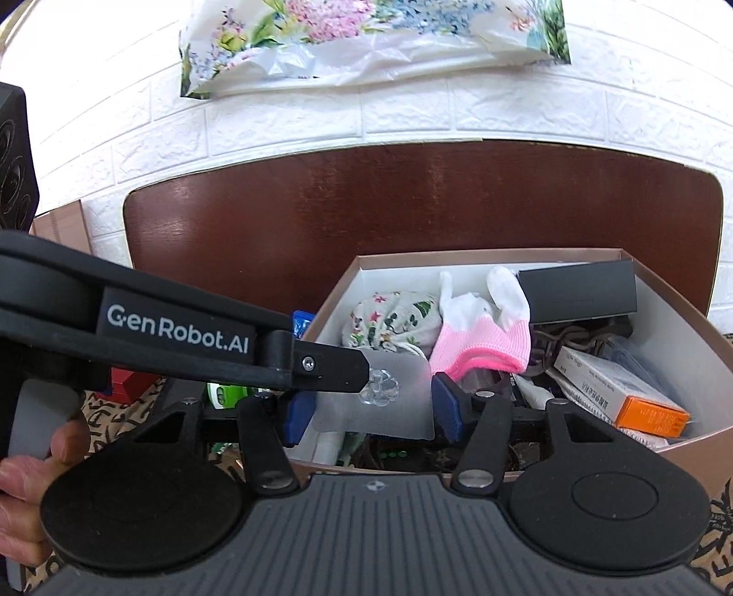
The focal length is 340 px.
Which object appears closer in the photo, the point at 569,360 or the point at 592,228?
the point at 569,360

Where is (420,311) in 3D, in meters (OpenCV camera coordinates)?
(0.033, 0.010, 0.255)

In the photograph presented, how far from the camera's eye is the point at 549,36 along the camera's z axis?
0.239 metres

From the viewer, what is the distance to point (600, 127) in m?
0.311

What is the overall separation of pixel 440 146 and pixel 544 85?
0.158 m

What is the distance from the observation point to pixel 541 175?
0.315 metres

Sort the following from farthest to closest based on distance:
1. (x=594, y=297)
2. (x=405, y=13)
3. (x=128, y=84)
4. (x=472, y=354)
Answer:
(x=128, y=84) > (x=405, y=13) > (x=594, y=297) > (x=472, y=354)

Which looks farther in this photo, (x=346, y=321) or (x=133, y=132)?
(x=133, y=132)

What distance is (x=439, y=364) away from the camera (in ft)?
0.721

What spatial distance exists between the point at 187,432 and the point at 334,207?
0.322 meters

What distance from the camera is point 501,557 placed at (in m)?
0.037

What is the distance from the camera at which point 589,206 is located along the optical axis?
1.034ft

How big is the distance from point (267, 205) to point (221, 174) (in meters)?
0.076

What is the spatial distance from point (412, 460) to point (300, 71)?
39.4 cm

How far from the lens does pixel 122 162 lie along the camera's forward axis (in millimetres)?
389

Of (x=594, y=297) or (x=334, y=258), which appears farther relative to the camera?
(x=334, y=258)

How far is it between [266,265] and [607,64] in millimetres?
506

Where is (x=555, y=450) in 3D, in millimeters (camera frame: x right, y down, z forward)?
(39, 34, 63)

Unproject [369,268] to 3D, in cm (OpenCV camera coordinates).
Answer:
(-0.8, -3.2, 36.4)

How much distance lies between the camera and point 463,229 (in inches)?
13.76

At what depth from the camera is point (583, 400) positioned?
190mm

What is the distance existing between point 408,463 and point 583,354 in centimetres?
17.3

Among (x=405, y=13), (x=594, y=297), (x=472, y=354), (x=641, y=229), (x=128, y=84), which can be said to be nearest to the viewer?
(x=472, y=354)
